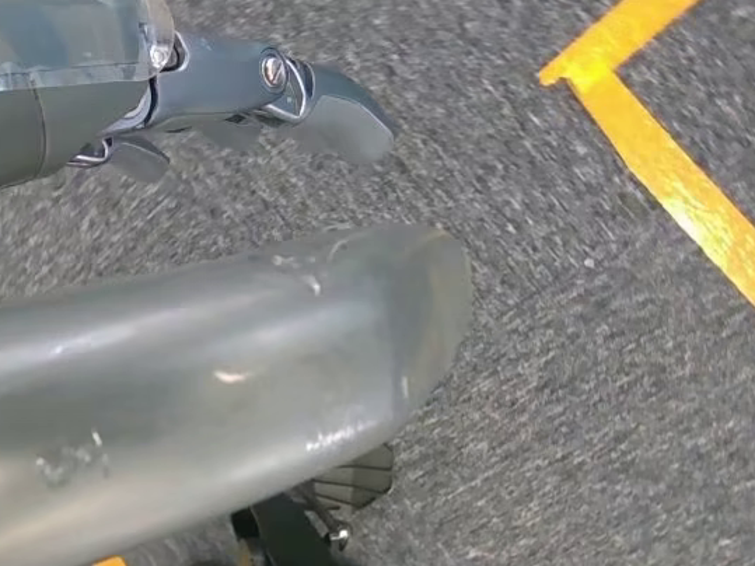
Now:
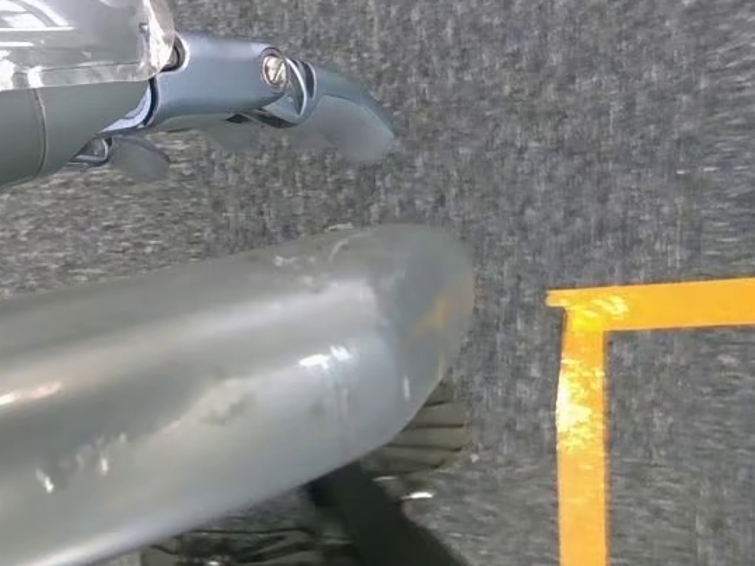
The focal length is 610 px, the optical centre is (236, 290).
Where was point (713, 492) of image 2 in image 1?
[673, 495]
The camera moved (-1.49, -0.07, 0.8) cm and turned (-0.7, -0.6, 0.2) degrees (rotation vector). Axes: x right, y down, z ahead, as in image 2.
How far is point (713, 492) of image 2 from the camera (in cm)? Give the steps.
In image 1: (673, 495)
Lens distortion: too large to triangulate
Depth ≈ 40.1 cm
